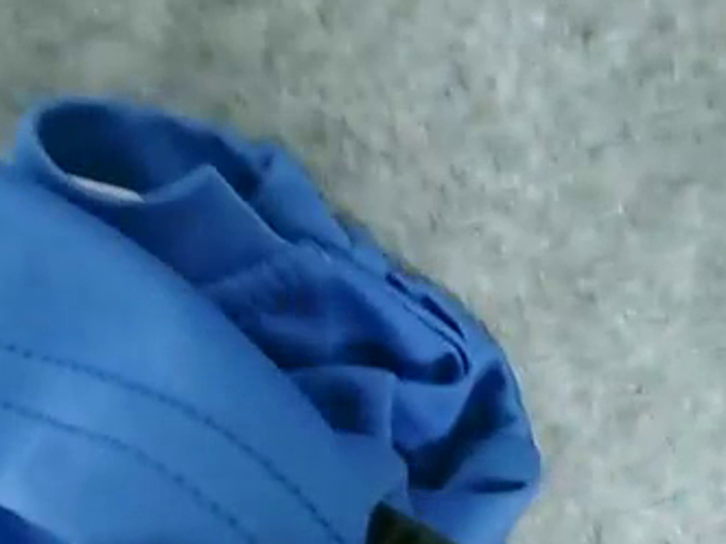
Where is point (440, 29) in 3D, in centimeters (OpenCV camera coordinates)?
(1.4, -4.2, 17.7)

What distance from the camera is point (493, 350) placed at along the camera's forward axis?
162 millimetres

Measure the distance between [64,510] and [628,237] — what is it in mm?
113

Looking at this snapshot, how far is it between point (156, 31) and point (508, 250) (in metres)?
0.075

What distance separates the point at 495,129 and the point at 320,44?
0.114 ft

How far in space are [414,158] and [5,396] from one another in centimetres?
9.3

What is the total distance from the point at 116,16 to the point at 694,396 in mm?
127

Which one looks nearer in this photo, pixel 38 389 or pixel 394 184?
pixel 38 389

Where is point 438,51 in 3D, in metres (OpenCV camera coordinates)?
(0.013, -0.039, 0.178)

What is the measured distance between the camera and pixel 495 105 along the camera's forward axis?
7.03 inches

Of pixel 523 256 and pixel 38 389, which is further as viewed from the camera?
pixel 523 256

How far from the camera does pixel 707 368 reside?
184mm

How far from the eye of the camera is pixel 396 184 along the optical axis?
182 mm

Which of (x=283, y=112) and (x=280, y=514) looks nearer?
(x=280, y=514)

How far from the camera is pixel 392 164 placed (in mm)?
182

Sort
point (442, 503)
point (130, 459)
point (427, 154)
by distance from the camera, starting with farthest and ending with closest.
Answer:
point (427, 154)
point (442, 503)
point (130, 459)

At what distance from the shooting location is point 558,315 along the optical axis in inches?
7.25

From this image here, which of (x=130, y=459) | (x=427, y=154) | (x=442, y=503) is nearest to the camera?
(x=130, y=459)

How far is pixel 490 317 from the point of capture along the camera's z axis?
0.608 ft

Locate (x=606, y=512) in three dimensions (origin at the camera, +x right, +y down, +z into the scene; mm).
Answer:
(48, 47, 190)

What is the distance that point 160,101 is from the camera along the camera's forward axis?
183mm

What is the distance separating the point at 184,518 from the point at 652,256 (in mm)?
106

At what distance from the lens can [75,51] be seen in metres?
0.183
